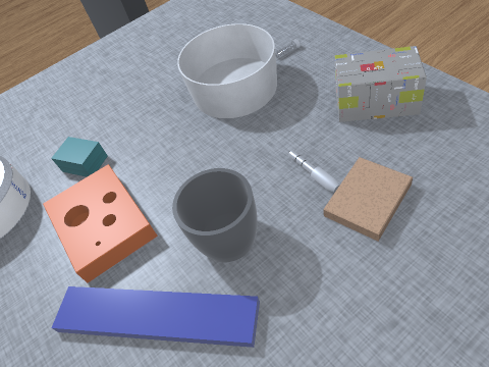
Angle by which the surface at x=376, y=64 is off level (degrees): 0 deg
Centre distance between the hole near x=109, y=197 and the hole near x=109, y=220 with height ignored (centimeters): 2.2 cm
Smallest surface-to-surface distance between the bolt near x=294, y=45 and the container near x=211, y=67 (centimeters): 1.4 cm
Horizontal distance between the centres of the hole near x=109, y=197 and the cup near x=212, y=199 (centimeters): 10.1 cm
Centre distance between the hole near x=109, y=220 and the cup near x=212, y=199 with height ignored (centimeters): 9.1 cm
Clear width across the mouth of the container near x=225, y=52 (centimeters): 8.8 cm
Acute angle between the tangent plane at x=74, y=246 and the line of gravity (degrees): 90 deg
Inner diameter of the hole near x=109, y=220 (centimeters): 1.1 cm
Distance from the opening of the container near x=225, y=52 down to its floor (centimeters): 3.7 cm
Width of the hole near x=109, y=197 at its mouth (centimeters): 1.2 cm
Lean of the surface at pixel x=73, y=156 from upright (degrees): 89 deg
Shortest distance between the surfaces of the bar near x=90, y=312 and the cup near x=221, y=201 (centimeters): 2.4 cm
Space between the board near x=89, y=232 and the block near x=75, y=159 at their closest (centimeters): 1.5 cm
